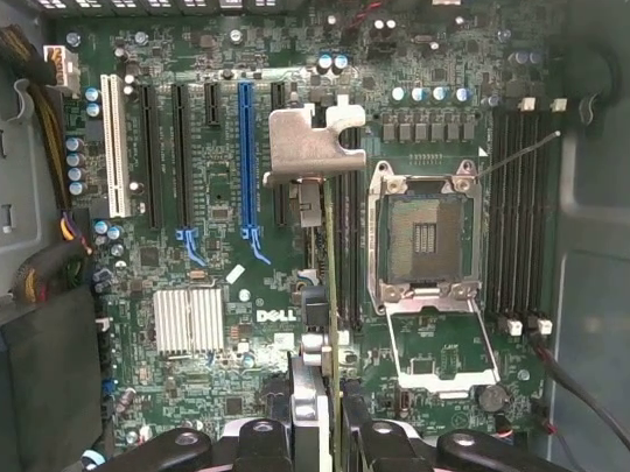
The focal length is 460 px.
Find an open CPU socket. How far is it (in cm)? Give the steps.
Pixel: (426, 239)
Edge pixels: (418, 176), (439, 394)
Apparent size = √((439 − 418)² + (394 − 176)²) = 219 px
True size ≈ 13.7 cm
Depth = focal length × true size ÷ apparent size = 460 × 13.7 ÷ 219 = 28.8 cm
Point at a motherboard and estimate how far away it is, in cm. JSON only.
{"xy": [205, 203], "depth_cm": 29.7}
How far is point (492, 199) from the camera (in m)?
0.302
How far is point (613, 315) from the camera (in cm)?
26.4
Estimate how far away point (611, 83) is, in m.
0.258
